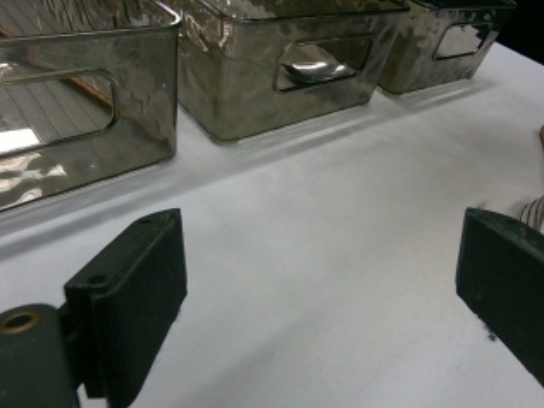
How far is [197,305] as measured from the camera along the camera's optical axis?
0.507ft

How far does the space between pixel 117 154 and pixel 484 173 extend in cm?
24.5

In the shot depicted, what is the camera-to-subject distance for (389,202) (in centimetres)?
22.3

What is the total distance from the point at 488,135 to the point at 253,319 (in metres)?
0.269

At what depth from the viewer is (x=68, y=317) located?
0.214 feet

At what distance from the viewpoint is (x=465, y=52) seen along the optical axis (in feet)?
1.135

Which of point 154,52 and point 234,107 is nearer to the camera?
point 154,52

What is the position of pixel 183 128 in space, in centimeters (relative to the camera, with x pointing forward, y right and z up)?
(23.7, -5.6, 4.8)

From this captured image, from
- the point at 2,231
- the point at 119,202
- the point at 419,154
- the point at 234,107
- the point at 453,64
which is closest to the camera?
the point at 2,231

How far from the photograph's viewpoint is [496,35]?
359 millimetres

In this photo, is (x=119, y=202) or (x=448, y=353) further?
(x=119, y=202)

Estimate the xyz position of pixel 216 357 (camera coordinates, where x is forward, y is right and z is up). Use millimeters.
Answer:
(141, -21, -57)

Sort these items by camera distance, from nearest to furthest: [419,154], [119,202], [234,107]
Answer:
[119,202] → [234,107] → [419,154]

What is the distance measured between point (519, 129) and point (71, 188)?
14.12 inches

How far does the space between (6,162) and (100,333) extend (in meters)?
0.126

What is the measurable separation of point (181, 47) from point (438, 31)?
0.680ft

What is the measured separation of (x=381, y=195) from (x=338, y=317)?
0.305 feet

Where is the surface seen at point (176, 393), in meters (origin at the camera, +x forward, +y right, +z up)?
(0.130, -0.033, -0.065)

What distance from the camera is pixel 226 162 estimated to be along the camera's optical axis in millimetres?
222

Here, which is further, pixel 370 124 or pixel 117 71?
pixel 370 124

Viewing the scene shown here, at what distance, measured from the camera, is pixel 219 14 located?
0.181 metres

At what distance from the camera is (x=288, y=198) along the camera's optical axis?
209 mm

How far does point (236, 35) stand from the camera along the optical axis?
0.602ft
